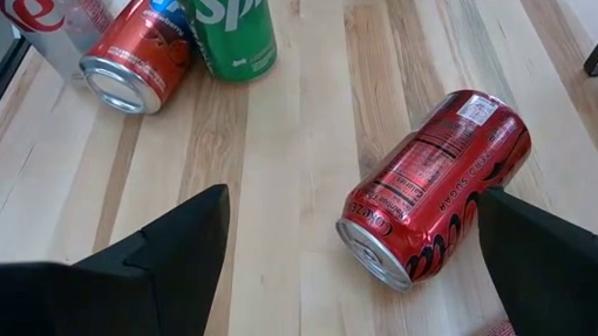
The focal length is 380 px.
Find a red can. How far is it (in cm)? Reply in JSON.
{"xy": [436, 186], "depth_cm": 20.1}
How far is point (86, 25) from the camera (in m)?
0.296
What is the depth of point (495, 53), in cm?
33.1
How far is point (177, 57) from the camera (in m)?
0.309
